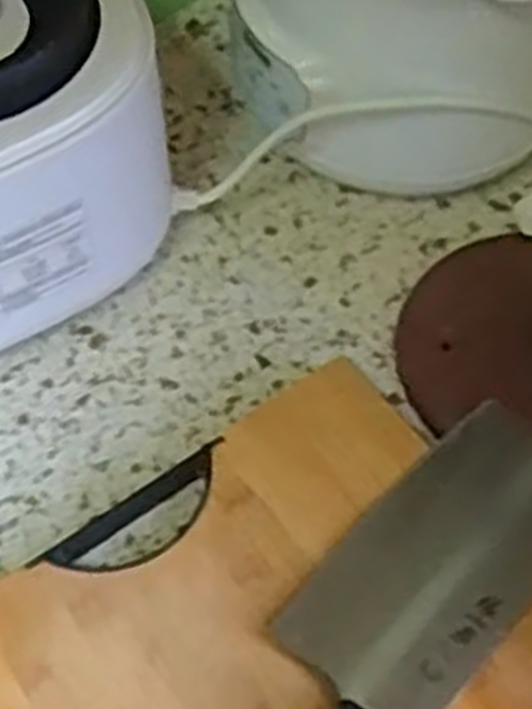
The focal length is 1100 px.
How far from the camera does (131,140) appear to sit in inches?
22.40

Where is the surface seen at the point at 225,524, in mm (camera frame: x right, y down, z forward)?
(-21, 86, 568)

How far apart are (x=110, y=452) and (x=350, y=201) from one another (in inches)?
9.00

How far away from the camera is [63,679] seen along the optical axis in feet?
1.721

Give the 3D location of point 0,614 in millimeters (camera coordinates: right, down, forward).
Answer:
(-131, 128, 543)

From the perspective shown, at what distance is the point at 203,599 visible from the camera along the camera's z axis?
54.7 centimetres

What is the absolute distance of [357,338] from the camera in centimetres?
65.9

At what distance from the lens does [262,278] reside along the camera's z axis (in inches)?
26.96

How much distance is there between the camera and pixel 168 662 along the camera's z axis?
1.745 feet

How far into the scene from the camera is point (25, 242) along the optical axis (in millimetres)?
566

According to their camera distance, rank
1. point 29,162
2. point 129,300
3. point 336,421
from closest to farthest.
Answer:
point 29,162 → point 336,421 → point 129,300

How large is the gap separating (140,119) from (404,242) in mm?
203

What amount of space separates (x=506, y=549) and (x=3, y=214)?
37.4cm

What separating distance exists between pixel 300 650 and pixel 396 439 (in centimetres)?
12.6

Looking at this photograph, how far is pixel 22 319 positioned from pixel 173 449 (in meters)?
0.112

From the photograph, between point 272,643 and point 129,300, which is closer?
point 272,643

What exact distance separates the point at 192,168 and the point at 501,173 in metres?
0.199

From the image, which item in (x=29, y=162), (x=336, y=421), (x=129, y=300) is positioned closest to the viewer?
(x=29, y=162)

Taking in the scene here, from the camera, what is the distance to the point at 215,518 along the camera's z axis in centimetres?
56.9

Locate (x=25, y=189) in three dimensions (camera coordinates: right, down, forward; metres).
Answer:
(-0.120, -0.082, 0.537)

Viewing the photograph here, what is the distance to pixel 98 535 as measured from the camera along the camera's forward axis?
586mm

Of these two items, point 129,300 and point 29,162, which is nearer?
point 29,162

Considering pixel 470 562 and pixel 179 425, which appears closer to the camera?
pixel 179 425
